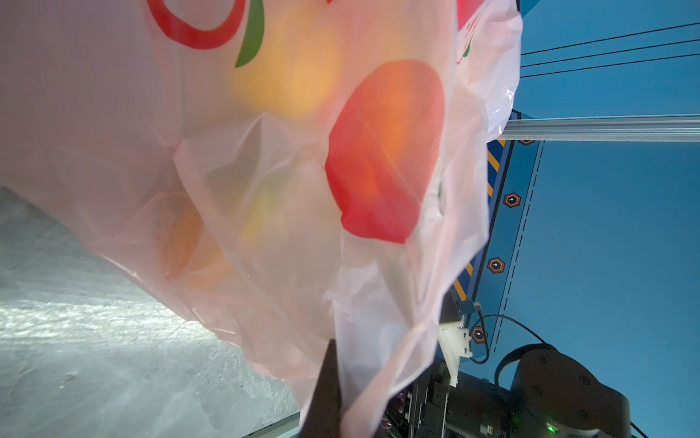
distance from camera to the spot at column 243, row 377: 236 millimetres
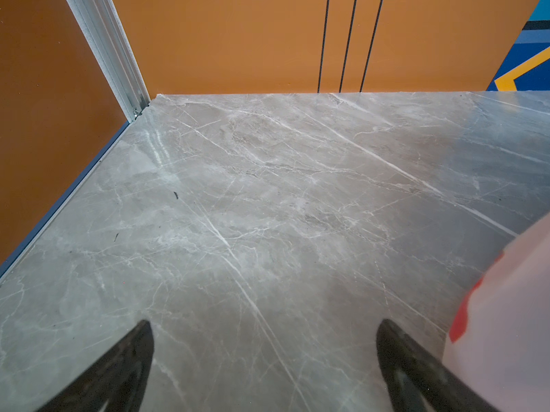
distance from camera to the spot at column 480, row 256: 198 millimetres
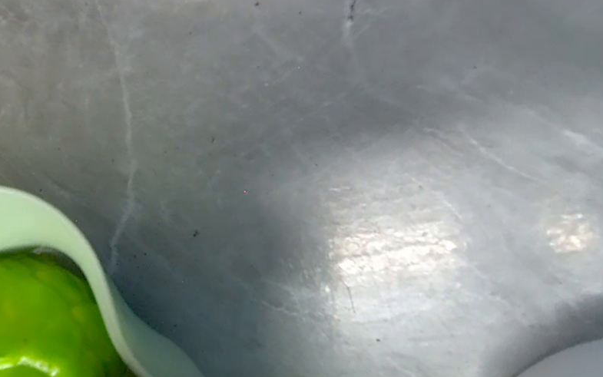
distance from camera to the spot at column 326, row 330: 176 millimetres
